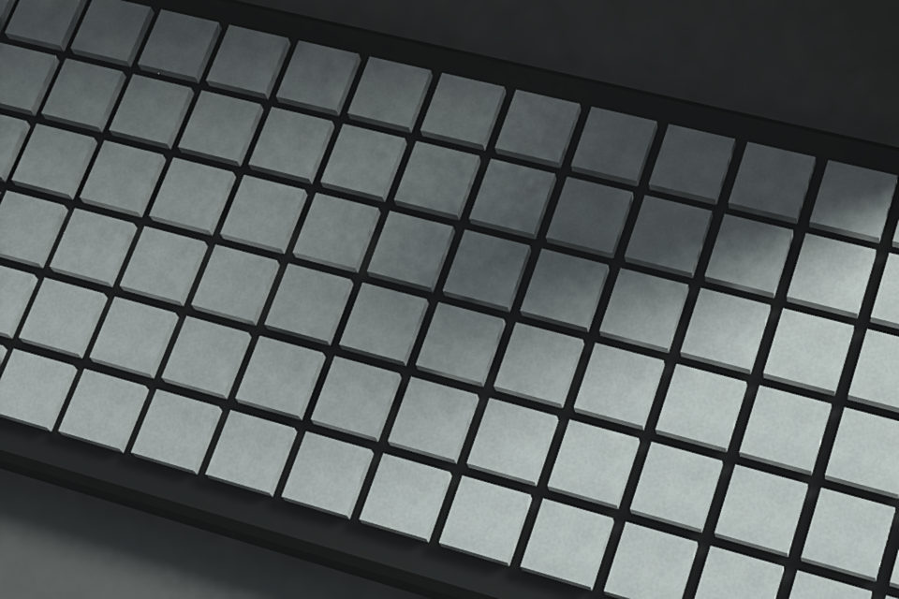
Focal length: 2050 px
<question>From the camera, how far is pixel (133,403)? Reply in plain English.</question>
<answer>I'd say 47.6 centimetres.</answer>
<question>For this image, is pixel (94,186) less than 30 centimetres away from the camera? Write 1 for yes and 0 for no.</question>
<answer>0</answer>
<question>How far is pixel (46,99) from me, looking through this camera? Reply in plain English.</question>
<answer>It's roughly 51.6 centimetres from the lens.</answer>
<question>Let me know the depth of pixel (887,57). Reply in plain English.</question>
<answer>Depth: 49.6 centimetres.</answer>
